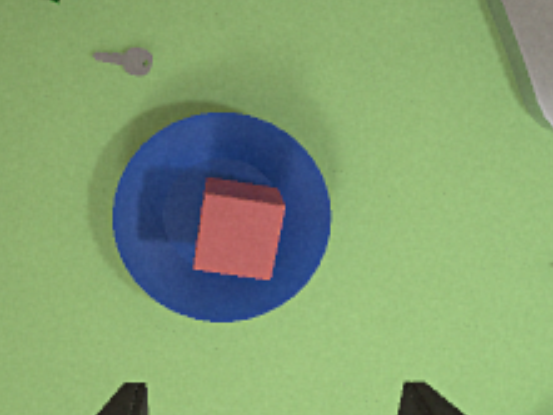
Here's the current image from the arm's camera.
| depth reading for the plate at <173, 206> (centimetres) | 36.1 |
| the cube at <238, 228> z-depth (centimetres) | 31.9 |
| sensor-to-point <521, 341> distance (centimetres) | 42.1 |
